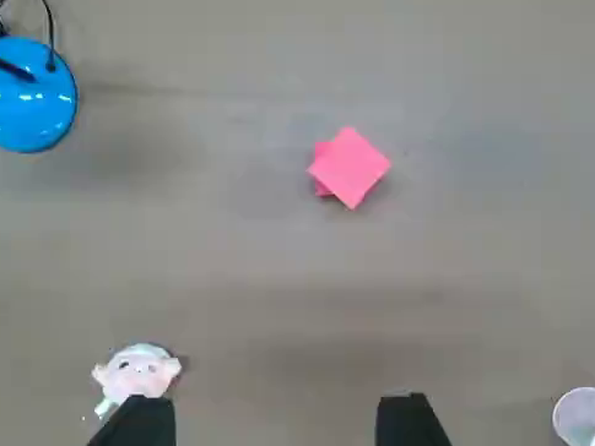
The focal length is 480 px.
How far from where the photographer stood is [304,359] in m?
0.616

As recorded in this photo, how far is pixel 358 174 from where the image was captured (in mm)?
482

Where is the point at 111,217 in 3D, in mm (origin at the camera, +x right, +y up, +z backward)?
(-241, 7, -620)

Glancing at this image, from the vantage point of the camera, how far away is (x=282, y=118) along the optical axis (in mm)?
599

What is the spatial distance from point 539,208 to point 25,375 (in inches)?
28.11

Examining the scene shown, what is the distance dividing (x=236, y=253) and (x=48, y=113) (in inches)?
11.44

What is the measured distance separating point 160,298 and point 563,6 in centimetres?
61.6

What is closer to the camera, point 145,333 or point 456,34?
point 456,34

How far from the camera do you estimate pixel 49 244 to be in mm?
627

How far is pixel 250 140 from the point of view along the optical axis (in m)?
0.603

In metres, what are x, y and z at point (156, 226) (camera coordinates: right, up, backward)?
(-0.181, -0.005, -0.616)

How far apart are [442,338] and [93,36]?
58.3cm

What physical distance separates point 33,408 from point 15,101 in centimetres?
40.9

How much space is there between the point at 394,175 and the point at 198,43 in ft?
0.958

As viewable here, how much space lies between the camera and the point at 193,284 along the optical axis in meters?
0.618

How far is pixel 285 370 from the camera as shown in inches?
24.33

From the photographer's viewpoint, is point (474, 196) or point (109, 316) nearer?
point (474, 196)

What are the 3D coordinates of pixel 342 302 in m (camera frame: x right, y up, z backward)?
(0.059, -0.103, -0.608)

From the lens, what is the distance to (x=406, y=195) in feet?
1.953

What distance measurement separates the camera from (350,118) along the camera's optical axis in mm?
594
